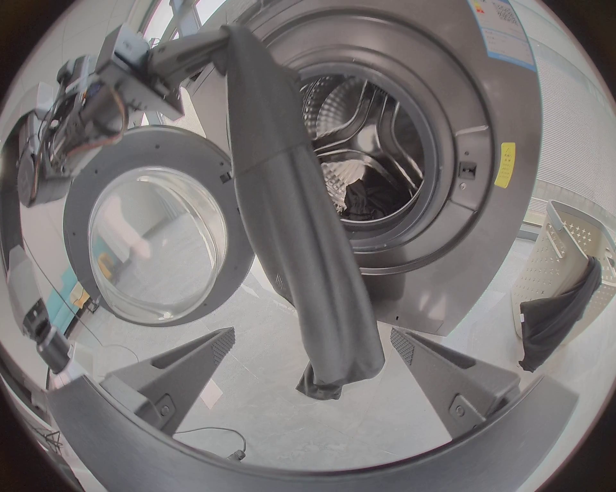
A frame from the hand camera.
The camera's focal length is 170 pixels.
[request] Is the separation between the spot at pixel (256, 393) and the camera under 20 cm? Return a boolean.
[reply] False
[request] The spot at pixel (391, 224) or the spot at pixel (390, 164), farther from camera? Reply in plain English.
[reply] It would be the spot at pixel (390, 164).
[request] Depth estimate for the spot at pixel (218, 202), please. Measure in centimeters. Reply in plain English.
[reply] Maybe 31.1 cm.
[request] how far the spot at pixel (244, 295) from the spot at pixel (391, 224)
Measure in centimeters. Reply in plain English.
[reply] About 68.6 cm.
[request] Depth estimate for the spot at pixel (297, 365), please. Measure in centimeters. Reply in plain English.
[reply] The camera is 44.4 cm from the spot at pixel (297, 365).
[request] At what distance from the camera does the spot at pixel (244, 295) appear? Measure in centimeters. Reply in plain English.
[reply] About 73.0 cm.
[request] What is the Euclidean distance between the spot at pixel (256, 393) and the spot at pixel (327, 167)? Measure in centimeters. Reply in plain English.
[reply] The distance is about 78.7 cm.
